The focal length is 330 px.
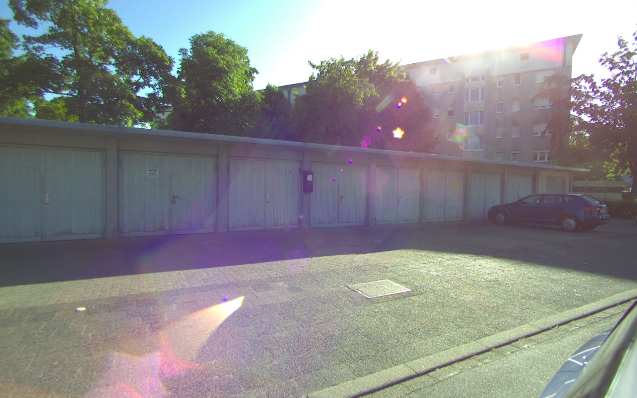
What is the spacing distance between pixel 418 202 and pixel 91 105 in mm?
13005

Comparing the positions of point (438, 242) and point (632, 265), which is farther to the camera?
point (438, 242)

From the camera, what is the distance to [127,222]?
29.2ft

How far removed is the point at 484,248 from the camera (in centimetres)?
807

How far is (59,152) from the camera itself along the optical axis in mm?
8132

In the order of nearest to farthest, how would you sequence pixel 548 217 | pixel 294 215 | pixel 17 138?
1. pixel 17 138
2. pixel 294 215
3. pixel 548 217

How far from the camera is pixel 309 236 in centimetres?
973

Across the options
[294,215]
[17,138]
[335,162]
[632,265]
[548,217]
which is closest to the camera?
[632,265]

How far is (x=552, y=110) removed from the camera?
110 ft

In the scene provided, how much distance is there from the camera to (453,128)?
1528 inches

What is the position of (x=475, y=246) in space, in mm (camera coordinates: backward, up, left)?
(-8276, -1254, -4051)

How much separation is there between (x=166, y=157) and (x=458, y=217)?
488 inches

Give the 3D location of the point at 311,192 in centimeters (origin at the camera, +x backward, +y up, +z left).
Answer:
(-1150, 11, 10)

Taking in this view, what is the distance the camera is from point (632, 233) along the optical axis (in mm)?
11196

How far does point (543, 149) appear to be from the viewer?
34.1 m

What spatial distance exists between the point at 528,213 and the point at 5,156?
17.1 metres

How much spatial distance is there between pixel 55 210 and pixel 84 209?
59 centimetres

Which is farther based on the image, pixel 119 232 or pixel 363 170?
pixel 363 170

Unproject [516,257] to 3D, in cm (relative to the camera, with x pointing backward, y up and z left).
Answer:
(-720, -131, -442)

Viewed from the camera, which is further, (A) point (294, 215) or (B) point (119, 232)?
(A) point (294, 215)

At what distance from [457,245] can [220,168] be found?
6911mm

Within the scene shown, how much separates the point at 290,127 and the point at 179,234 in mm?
17041

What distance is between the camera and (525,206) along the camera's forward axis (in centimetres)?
1368
